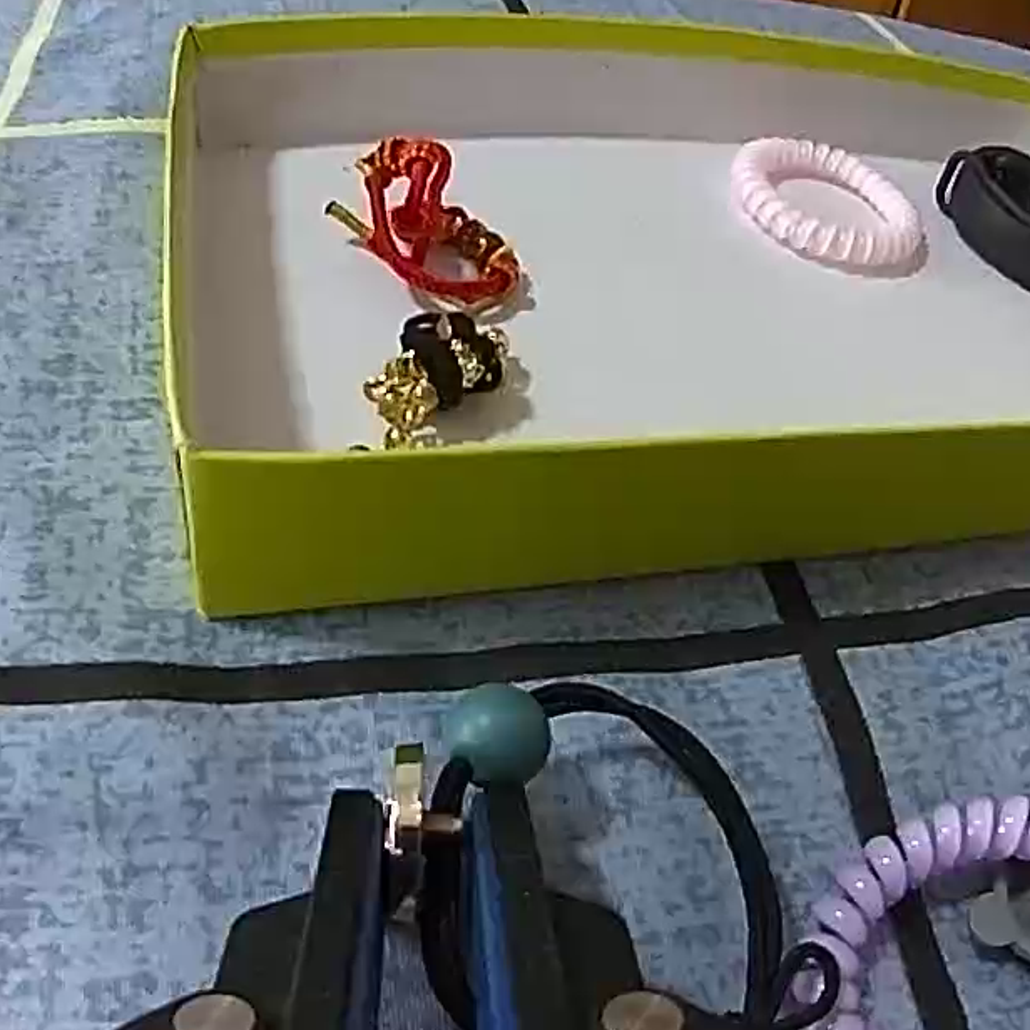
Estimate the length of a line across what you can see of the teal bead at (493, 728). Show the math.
Actual size ≈ 1.3 cm
Opposite edges: (462, 695), (535, 773)
Apparent size = √((535 - 462)² + (773 - 695)²) = 107 px
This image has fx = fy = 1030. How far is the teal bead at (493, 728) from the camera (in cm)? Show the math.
Depth = focal length × actual size / apparent size = 1030 × 1.3 / 107 = 12.5 cm
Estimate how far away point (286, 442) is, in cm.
17.1
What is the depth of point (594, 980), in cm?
8.3
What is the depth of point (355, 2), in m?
0.303
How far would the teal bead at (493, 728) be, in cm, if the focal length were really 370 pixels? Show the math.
Depth = focal length × actual size / apparent size = 370 × 1.3 / 107 = 4.5 cm
